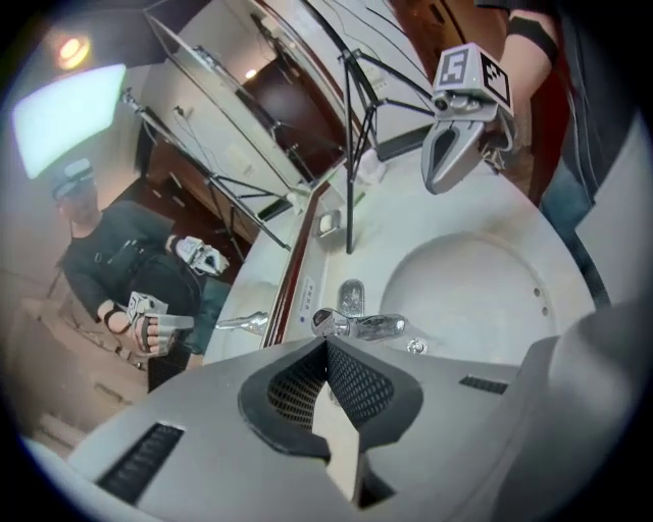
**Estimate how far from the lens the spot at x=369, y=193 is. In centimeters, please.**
Around 56.8 cm.

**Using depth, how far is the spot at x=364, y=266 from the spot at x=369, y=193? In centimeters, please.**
Around 34.2 cm.

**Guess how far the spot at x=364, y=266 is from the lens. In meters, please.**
Around 0.386 m.

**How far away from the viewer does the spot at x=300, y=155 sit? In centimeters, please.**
Around 68.2 cm.

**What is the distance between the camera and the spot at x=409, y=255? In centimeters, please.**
Around 33.6 cm.

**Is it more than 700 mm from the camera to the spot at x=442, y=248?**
No.

